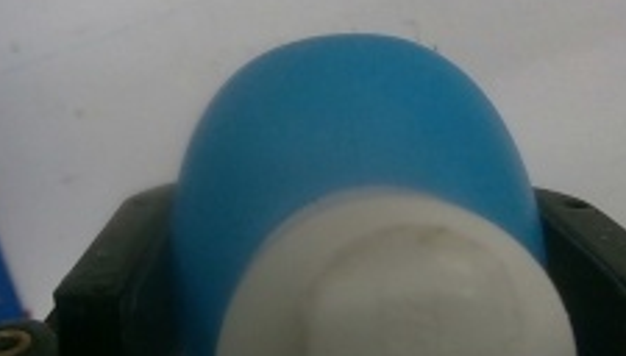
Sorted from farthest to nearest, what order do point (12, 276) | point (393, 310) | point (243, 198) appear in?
point (12, 276)
point (243, 198)
point (393, 310)

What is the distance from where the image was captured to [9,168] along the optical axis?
0.408 meters

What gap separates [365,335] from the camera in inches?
2.34

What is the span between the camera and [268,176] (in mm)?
80

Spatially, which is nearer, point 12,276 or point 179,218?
point 179,218

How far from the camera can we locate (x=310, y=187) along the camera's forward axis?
2.97 inches

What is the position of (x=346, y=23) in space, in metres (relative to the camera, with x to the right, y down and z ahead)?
(0.022, -0.104, 0.412)

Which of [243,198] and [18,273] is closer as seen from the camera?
[243,198]

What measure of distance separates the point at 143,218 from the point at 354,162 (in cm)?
3.5

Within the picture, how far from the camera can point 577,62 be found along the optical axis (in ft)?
1.364

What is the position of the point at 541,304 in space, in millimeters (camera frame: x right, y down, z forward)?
(24, 13, 64)

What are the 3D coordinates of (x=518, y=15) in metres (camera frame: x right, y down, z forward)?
(0.139, -0.110, 0.414)

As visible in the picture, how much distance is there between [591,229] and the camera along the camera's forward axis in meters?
0.087

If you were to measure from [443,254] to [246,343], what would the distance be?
0.074ft

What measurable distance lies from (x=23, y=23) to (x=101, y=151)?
101 millimetres

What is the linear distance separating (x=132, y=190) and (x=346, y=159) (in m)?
0.359

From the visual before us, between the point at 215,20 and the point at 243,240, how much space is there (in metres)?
0.355

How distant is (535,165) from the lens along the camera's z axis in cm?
41.8

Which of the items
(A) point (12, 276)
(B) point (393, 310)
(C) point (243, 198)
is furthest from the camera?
(A) point (12, 276)

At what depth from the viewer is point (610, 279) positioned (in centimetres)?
7.6

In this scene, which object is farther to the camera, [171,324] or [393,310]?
[171,324]

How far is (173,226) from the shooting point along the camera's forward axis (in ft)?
0.293
